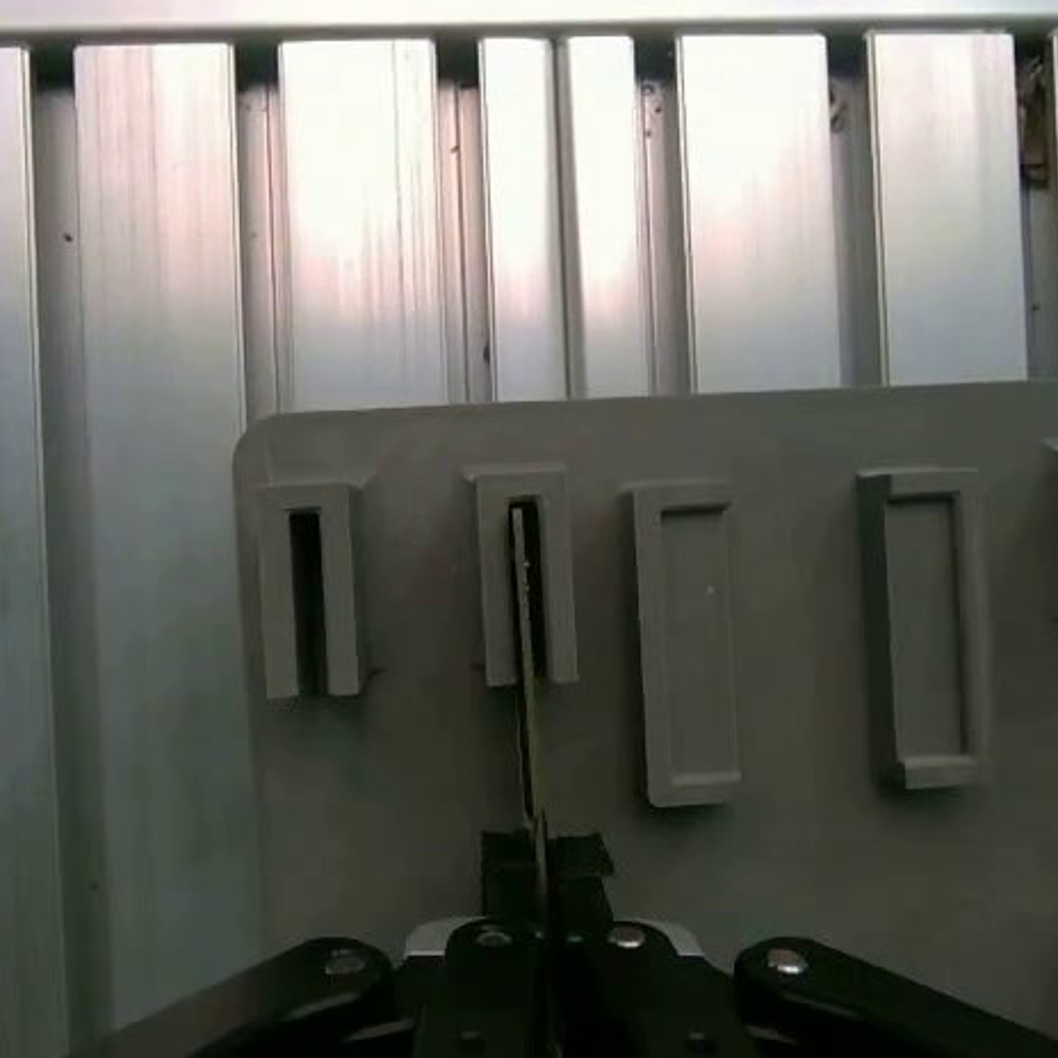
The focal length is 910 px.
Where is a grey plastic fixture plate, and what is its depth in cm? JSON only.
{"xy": [847, 733], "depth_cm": 17.4}
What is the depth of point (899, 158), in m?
0.183
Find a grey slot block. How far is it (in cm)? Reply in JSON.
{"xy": [929, 660], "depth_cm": 16.6}
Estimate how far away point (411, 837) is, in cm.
17.1
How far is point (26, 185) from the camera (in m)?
0.176
